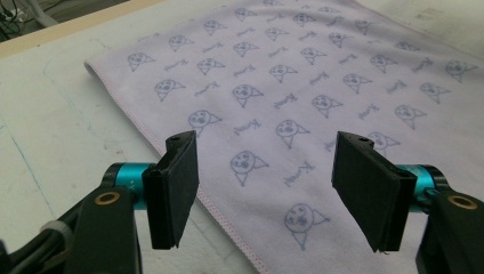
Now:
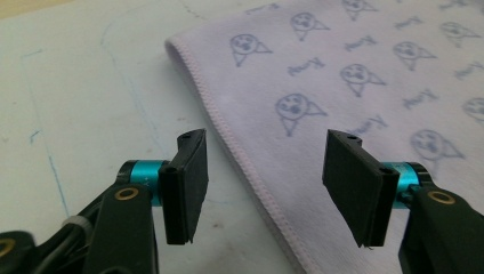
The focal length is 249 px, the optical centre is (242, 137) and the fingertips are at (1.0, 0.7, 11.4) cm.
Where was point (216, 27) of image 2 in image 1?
[119, 52]
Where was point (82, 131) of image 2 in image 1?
[34, 122]
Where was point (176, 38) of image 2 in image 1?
[90, 60]
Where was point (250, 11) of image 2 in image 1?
[141, 40]
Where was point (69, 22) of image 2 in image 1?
[19, 63]
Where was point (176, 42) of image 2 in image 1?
[90, 62]
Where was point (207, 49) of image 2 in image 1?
[113, 65]
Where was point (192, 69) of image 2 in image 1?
[101, 76]
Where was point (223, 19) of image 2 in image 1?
[123, 47]
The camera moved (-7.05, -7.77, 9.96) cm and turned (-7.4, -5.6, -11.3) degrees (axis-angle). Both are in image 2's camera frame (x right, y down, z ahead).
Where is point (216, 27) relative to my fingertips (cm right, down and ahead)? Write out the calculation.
In image 1: (119, 52)
Lens distortion: small
With the camera's turn undone = (119, 52) rotated by (7.4, 5.6, 11.3) degrees = (164, -2)
Disparity in x = 164 - 216 = -52 px
Pixels from centre = 164 - 242 = -78 px
Depth = (focal length × move right - pixels from centre × move ahead) / disparity = (249 × (-7.05) - (-78) × 9.96) / (-52) = (-1755.45 - (-776.88)) / (-52) = -978.57 / (-52) = 18.8 cm
Right of the camera = (x - centre x) × depth / focal length = (216 - 242) × 18.8 / 249 = -2.0 cm
Down from the camera = (y - centre y) × depth / focal length = (27 - 137) × 18.8 / 249 = -8.3 cm
Offset = (right, down, depth) - fingertips = (-2.0, -8.3, 18.8) - (1.0, 0.7, 11.4) = (-3.0, -9.0, 7.4) cm
Would closing now pinch that exact spot? no
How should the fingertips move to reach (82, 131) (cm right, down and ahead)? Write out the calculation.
In image 1: (34, 122)
Lens distortion: small
With the camera's turn undone = (34, 122) rotated by (7.4, 5.6, 11.3) degrees = (77, 55)
Disparity in y = 55 - 131 = -76 px
Pixels from centre = 55 - 137 = -82 px
Depth = (focal length × move down - pixels from centre × move ahead) / disparity = (249 × (-7.77) - (-82) × 9.96) / (-76) = (-1934.73 - (-816.72)) / (-76) = -1118.01 / (-76) = 14.7 cm
Right of the camera = (x - centre x) × depth / focal length = (82 - 242) × 14.7 / 249 = -9.4 cm
Down from the camera = (y - centre y) × depth / focal length = (131 - 137) × 14.7 / 249 = -0.4 cm
Offset = (right, down, depth) - fingertips = (-9.4, -0.4, 14.7) - (1.0, 0.7, 11.4) = (-10.4, -1.1, 3.3) cm
Would closing now pinch that exact spot? no
